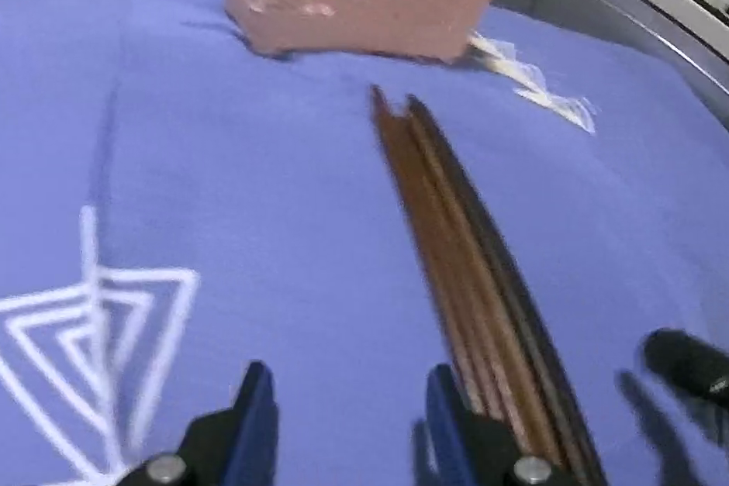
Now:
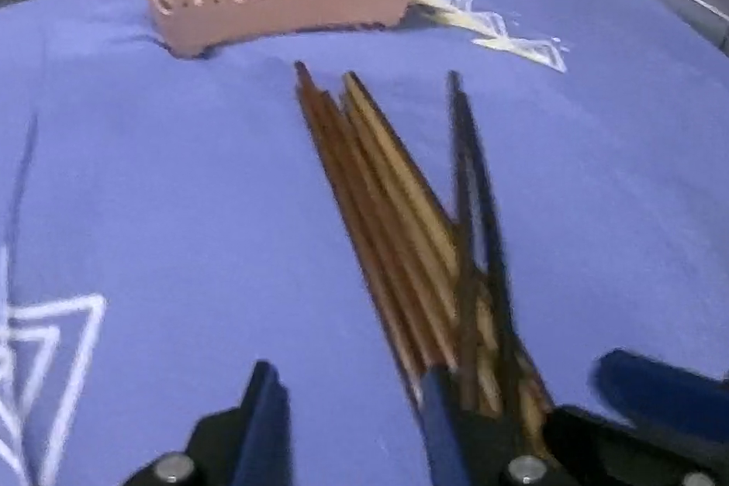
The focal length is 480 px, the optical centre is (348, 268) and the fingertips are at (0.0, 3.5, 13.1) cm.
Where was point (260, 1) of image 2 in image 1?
[344, 19]
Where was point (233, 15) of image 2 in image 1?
[318, 27]
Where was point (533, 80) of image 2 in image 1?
[565, 136]
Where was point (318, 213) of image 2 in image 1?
[394, 228]
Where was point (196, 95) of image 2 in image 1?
[275, 96]
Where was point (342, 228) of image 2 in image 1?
[414, 245]
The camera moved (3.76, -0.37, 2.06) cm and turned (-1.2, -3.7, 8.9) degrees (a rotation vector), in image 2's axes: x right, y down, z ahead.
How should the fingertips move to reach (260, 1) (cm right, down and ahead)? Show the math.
In image 1: (344, 19)
Lens distortion: too large to triangulate
Depth ≈ 22.5 cm
Right of the camera ≈ -4.7 cm
Down from the camera ≈ -14.2 cm
Offset = (right, down, depth) - fingertips = (-4.7, -14.2, 22.5) - (0.0, 3.5, 13.1) = (-4.7, -17.7, 9.4) cm
Between the fingers? no
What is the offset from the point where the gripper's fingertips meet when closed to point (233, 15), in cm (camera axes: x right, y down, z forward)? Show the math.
In image 1: (318, 27)
Lens distortion: too large to triangulate
Depth ≈ 22.3 cm
Right of the camera ≈ -6.1 cm
Down from the camera ≈ -13.3 cm
Offset = (right, down, depth) - fingertips = (-6.1, -13.3, 22.3) - (0.0, 3.5, 13.1) = (-6.1, -16.8, 9.2) cm
Between the fingers? no
